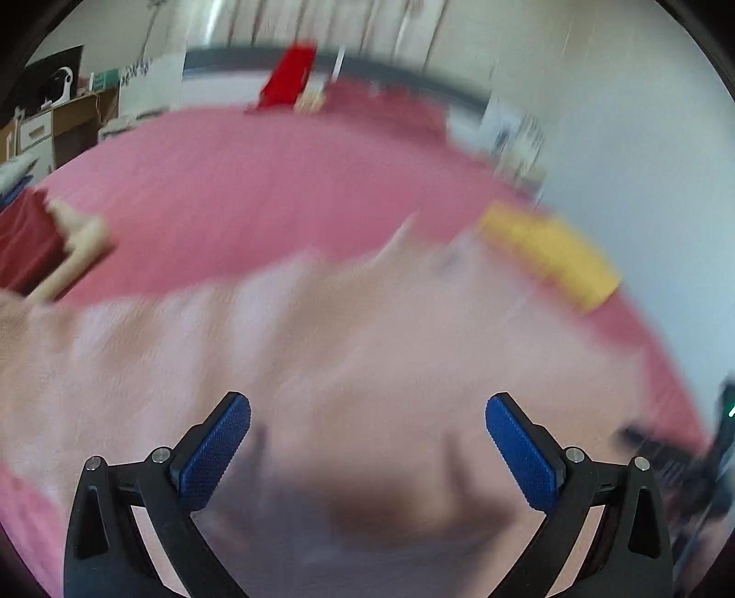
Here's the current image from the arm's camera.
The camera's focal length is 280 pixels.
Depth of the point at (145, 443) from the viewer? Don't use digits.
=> Ninety-two millimetres.
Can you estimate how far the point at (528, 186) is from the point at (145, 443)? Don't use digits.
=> Two thousand forty-four millimetres.
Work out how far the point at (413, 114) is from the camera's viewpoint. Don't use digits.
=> One thousand one hundred fifty-four millimetres.
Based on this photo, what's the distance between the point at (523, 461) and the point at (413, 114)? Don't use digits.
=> One thousand four hundred ninety millimetres.
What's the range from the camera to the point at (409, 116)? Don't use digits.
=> One thousand one hundred forty-six millimetres.
